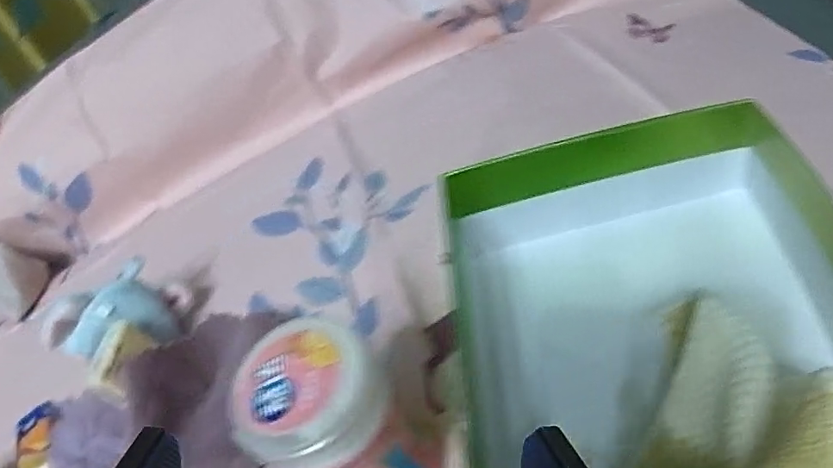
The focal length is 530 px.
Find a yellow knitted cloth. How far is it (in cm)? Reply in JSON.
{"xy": [779, 433], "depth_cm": 15.4}
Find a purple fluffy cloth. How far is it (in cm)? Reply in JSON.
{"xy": [177, 390], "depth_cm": 34.1}
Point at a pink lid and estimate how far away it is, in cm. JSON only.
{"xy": [302, 390], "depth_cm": 20.0}
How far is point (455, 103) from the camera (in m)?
0.452
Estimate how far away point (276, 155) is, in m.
0.540
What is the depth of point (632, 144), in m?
0.267
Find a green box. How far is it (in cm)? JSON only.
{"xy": [634, 135], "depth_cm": 26.3}
